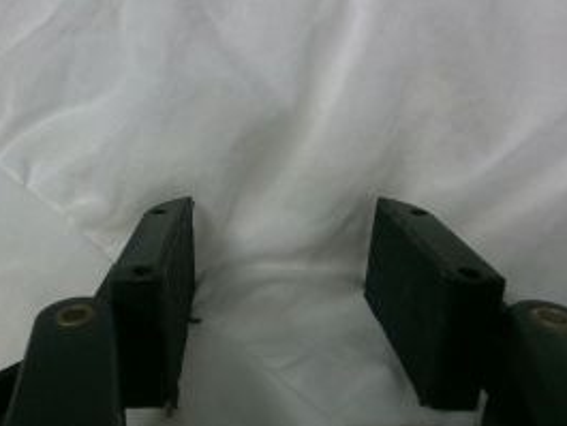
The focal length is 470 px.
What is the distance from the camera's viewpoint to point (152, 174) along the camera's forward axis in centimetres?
15.1

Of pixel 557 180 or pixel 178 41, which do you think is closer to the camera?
pixel 557 180

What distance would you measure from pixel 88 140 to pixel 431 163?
0.116 metres

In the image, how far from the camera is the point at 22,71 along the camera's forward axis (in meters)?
0.179

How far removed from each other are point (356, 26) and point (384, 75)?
0.021m

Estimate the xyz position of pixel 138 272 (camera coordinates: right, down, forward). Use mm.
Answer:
(-25, 10, 76)

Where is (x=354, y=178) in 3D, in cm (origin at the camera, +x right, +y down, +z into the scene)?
(1.9, -0.9, 13.0)

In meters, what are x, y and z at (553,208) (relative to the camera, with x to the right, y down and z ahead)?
(0.060, -0.001, 0.110)

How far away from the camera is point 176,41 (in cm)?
16.4

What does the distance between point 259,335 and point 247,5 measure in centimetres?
11.2

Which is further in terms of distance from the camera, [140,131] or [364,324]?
[140,131]

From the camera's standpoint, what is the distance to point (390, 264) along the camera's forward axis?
0.097 metres

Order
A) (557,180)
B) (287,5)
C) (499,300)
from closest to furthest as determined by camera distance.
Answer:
(499,300) < (557,180) < (287,5)

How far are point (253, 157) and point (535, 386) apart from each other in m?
0.099

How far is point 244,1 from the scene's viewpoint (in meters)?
0.162

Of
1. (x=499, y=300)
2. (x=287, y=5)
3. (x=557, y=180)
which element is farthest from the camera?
(x=287, y=5)

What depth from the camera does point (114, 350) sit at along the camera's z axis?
61mm

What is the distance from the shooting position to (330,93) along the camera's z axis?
0.142 metres

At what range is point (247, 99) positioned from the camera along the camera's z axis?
0.479ft

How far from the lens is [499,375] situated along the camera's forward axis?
0.234 ft

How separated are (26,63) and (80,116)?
39mm

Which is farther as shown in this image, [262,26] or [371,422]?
[262,26]

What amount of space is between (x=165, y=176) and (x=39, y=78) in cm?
7.8
